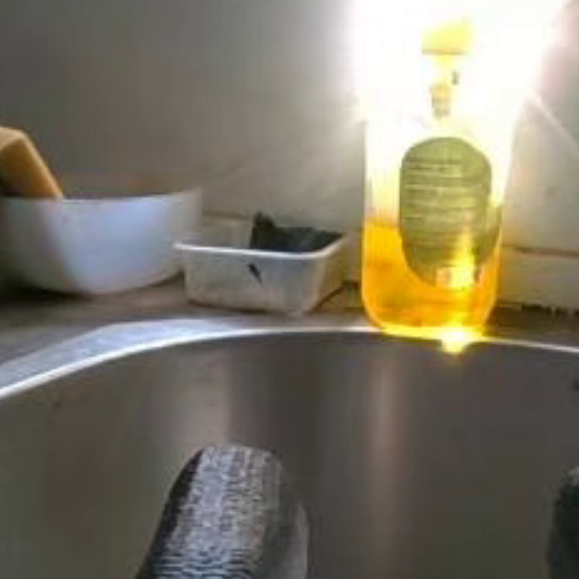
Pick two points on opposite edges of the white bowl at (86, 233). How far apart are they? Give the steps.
Real size ≈ 5.1 cm
Edges: (85, 198), (88, 293)
Size in pixels = √((88 − 85)² + (293 − 198)²) = 95 px
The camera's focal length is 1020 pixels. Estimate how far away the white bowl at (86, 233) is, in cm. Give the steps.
Distance from the camera = focal length × real size ÷ size in pixels = 1020 × 5.1 ÷ 95 = 54.8 cm
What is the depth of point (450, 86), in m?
0.477
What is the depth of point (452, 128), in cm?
47.1
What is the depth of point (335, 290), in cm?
55.4
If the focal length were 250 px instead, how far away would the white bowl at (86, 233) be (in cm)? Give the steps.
Distance from the camera = focal length × real size ÷ size in pixels = 250 × 5.1 ÷ 95 = 13.4 cm
